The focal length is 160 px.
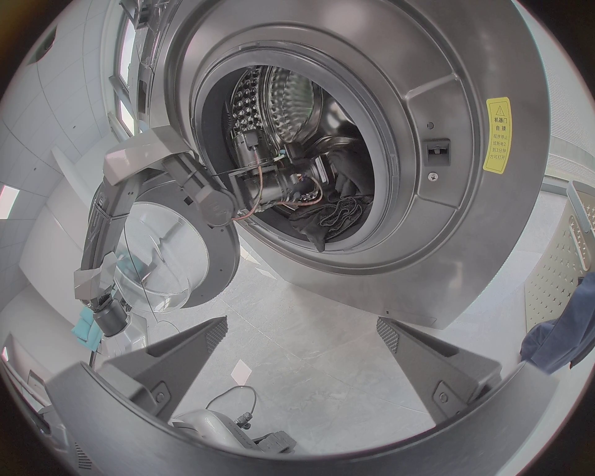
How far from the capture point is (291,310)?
583 mm

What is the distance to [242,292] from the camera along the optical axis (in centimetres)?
77.2

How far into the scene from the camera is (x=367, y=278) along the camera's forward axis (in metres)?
0.281

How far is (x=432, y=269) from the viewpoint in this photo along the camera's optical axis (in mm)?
172

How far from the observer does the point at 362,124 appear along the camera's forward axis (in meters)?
0.105

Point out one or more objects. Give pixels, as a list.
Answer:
- blue garment [563, 335]
- round glass door [167, 247]

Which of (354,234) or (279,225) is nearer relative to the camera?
(354,234)

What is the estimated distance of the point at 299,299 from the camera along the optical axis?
0.602m

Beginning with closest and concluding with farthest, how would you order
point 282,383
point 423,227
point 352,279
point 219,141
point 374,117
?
point 374,117 < point 423,227 < point 219,141 < point 352,279 < point 282,383

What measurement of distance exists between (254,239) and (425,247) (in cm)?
39.5

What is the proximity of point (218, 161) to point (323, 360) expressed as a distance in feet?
1.921

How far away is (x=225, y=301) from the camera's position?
0.780 m

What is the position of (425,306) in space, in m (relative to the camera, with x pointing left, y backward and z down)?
(-0.252, -0.249, 0.136)

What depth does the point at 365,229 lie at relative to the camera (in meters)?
0.196

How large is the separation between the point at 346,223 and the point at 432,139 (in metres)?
0.198

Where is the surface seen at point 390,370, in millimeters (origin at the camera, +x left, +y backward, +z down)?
(-244, -308, 352)

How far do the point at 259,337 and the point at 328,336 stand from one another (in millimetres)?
277

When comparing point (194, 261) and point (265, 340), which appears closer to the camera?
point (194, 261)
